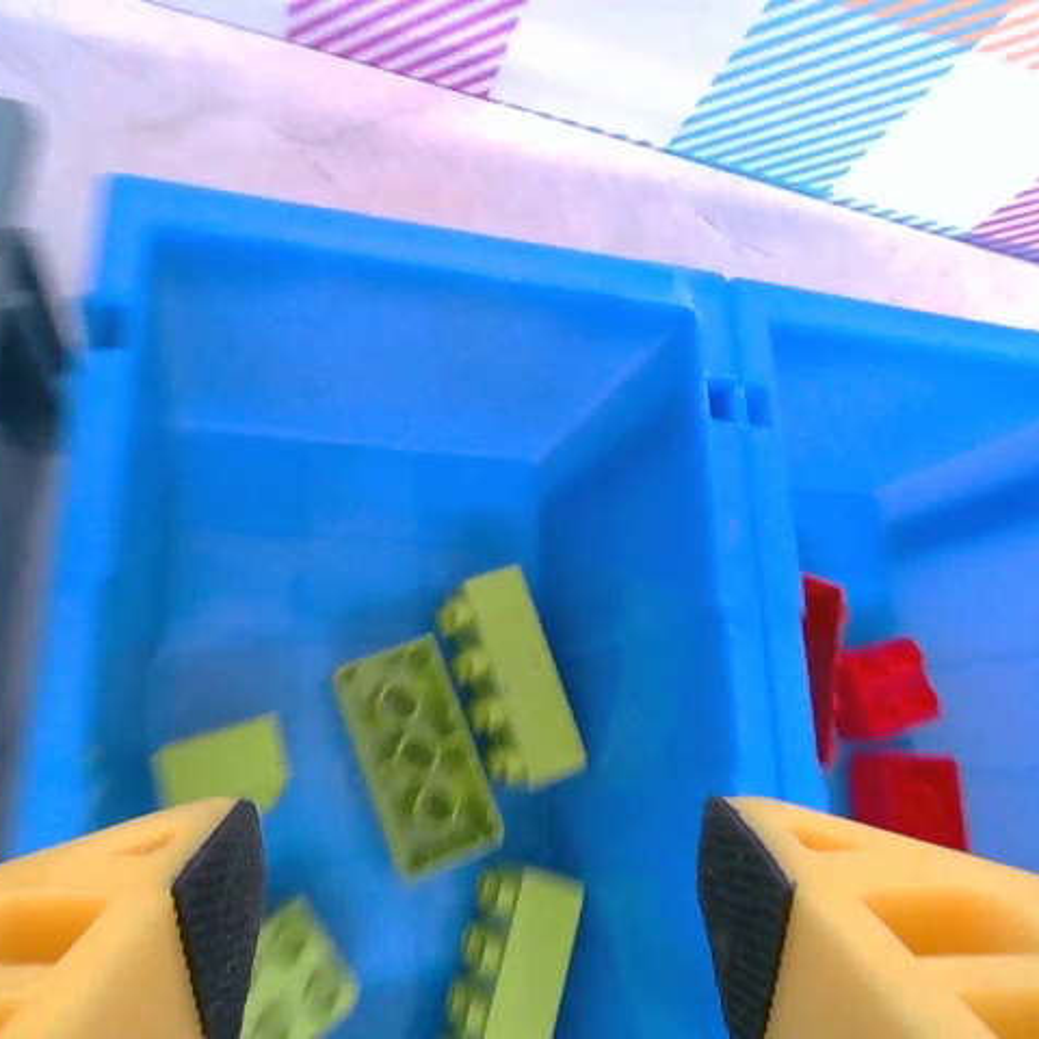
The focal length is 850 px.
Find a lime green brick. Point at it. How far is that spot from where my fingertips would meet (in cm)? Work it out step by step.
Where the fingertips would meet: pixel (481, 844), depth ≈ 9.3 cm
Lime green brick: pixel (518, 947), depth ≈ 23.4 cm
Ahead = object depth - fingertip depth = 23.4 - 9.3 = 14.1 cm
Right of the fingertips ≈ 1.1 cm
Down from the fingertips ≈ 8.2 cm
Straight-line distance = √(ahead² + right² + down²) = √(14.1² + 1.1² + 8.2²) = 16.3 cm
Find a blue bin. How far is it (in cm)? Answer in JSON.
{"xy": [340, 412], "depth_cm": 26.8}
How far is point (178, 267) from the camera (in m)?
0.195
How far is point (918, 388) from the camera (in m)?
0.259
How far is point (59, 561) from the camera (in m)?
0.157
